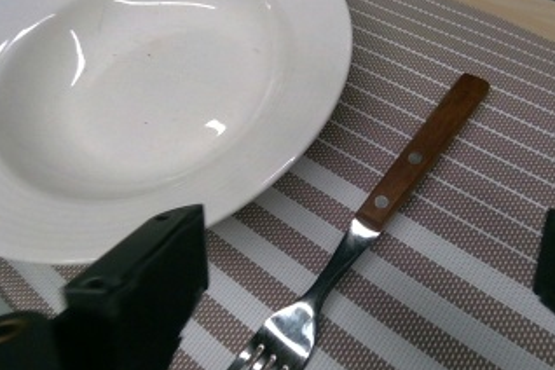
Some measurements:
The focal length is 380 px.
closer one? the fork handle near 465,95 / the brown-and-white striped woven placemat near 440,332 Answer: the brown-and-white striped woven placemat
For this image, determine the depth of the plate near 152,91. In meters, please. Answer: roughly 0.213 meters
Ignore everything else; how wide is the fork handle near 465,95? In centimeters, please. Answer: roughly 1.5 centimeters
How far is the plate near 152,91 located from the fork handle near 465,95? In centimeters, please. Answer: roughly 17.0 centimeters
